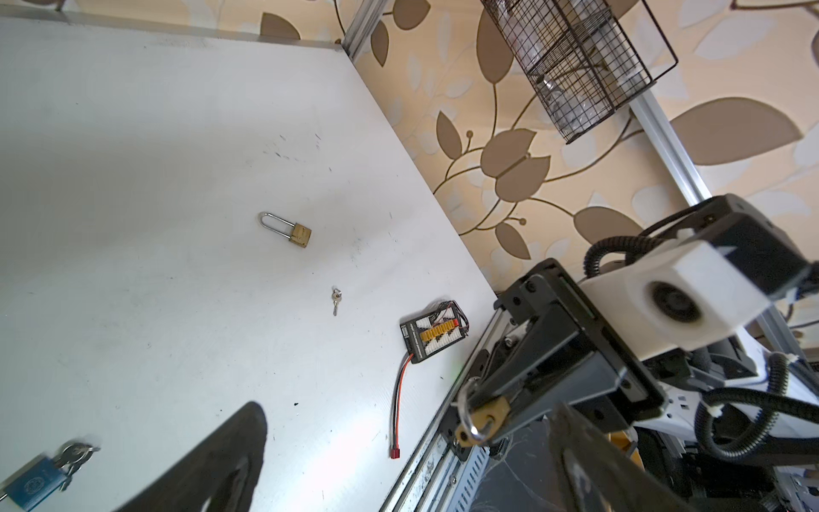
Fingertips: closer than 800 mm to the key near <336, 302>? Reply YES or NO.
YES.
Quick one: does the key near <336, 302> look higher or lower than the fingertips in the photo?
Higher.
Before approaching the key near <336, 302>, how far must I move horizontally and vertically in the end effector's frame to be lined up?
108 mm left / 171 mm down.
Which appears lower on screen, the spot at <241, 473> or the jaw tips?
The spot at <241, 473>.
